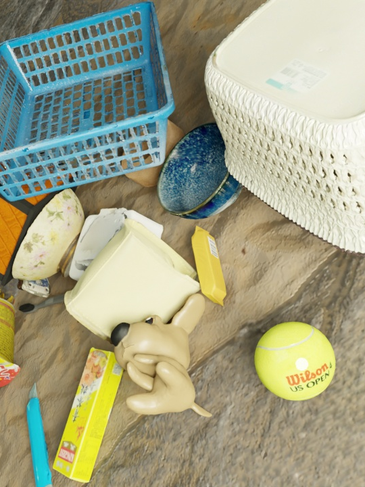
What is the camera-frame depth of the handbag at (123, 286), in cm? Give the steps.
Edge pixels: (168, 246), (95, 335)
Actual size parallel to the image plane ≈ 12.9 cm
Size in pixels = sqrt((168 - 95)^2 + (335 - 246)^2) = 115 px
Focal length ≈ 620 px
Depth = focal length * actual size / size in pixels = 620 * 12.9 / 115 = 69.5 cm
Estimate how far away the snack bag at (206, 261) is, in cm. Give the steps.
Edge pixels: (199, 226), (216, 303)
Actual size parallel to the image plane ≈ 8.6 cm
Size in pixels = sqrt((216 - 199)^2 + (303 - 226)^2) = 79 px
Depth = focal length * actual size / size in pixels = 620 * 8.6 / 79 = 67.5 cm
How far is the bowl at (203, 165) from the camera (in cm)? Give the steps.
Edge pixels: (189, 132), (220, 212)
Actual size parallel to the image plane ≈ 9.7 cm
Size in pixels = sqrt((220 - 189)^2 + (212 - 132)^2) = 86 px
Depth = focal length * actual size / size in pixels = 620 * 9.7 / 86 = 69.9 cm
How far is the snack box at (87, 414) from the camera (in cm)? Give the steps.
Edge pixels: (111, 351), (69, 478)
Actual size parallel to the image plane ≈ 15.6 cm
Size in pixels = sqrt((111 - 69)^2 + (478 - 351)^2) = 134 px
Depth = focal length * actual size / size in pixels = 620 * 15.6 / 134 = 72.2 cm
